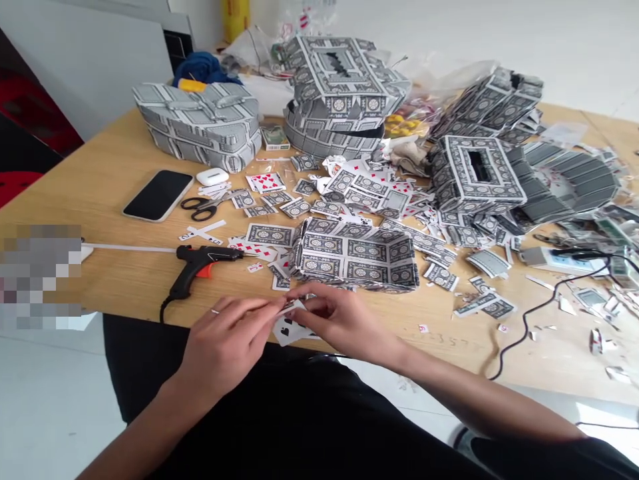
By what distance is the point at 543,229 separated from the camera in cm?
56.8

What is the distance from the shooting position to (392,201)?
0.487 metres

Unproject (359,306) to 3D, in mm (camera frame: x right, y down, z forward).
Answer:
(42, 98, 243)

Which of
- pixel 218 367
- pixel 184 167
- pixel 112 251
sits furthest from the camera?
pixel 184 167

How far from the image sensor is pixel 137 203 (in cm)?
39.0

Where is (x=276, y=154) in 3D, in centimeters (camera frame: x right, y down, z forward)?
(-10.6, -27.6, 49.6)

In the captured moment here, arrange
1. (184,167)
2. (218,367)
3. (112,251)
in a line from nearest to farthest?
1. (218,367)
2. (112,251)
3. (184,167)

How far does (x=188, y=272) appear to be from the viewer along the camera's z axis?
285 mm

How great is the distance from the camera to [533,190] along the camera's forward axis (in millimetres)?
517

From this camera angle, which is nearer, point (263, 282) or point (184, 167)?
point (263, 282)

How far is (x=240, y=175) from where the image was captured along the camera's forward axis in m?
0.430

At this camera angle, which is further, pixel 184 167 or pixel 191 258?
pixel 184 167

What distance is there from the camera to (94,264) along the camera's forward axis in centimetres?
27.2

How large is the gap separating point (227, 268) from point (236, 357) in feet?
0.588

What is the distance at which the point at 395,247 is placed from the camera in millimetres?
408

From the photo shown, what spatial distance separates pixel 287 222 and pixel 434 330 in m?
0.344

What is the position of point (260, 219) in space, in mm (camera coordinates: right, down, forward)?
(-115, -52, 391)

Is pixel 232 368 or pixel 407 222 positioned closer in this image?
pixel 232 368

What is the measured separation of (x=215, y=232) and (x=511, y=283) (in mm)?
588

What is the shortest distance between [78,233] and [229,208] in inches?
9.70

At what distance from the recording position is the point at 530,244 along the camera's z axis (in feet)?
1.827

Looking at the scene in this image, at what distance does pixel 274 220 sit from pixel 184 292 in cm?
22.4

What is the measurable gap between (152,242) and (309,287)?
0.280 m
